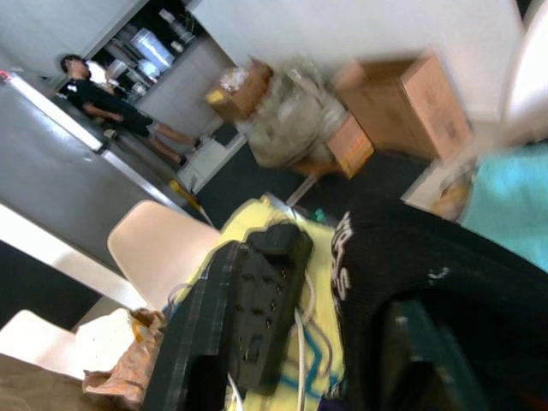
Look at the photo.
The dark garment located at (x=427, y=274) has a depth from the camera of 7.7 centimetres.
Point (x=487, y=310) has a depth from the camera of 7.6 centimetres.
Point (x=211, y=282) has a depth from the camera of 8.2 centimetres.
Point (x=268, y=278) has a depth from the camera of 41.9 centimetres.
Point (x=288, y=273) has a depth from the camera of 42.1 centimetres.
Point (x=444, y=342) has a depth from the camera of 6.8 centimetres.
